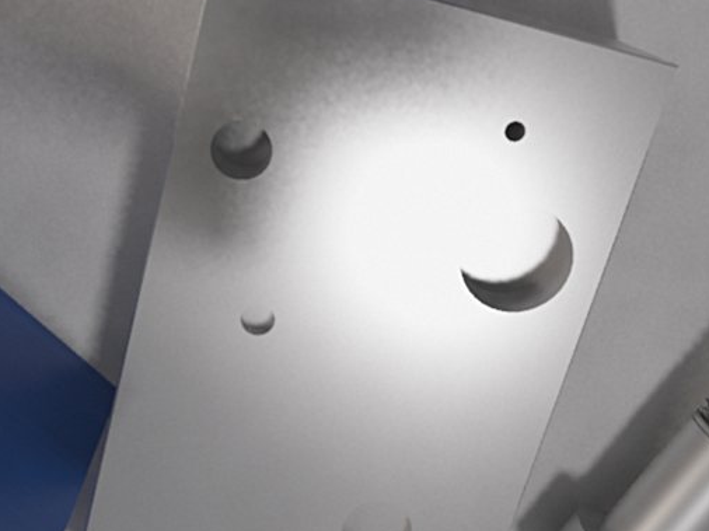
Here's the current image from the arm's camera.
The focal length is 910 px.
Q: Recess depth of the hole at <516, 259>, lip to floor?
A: 0.010m
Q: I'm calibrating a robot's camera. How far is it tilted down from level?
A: 68 deg
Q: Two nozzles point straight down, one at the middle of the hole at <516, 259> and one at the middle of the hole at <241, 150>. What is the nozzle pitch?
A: 0.055m
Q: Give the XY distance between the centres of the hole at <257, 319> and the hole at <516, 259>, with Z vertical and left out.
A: 0.050m
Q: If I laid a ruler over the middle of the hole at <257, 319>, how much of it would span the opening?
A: 0.006m
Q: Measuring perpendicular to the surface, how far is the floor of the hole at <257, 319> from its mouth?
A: 0.003m
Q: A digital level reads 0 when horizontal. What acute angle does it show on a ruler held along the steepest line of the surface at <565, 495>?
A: 0 deg
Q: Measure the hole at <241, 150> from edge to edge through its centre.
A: 0.011m
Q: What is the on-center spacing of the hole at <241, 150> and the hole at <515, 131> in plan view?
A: 0.049m
